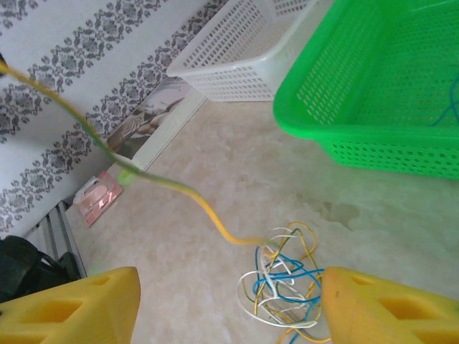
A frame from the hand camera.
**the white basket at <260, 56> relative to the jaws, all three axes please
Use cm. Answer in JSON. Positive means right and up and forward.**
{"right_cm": 4.1, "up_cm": 5.2, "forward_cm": 32.6}

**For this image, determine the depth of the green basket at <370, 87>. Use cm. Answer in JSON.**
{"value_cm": 37.5}

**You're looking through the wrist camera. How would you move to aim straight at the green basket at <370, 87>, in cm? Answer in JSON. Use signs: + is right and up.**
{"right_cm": 18.9, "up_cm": 1.5}

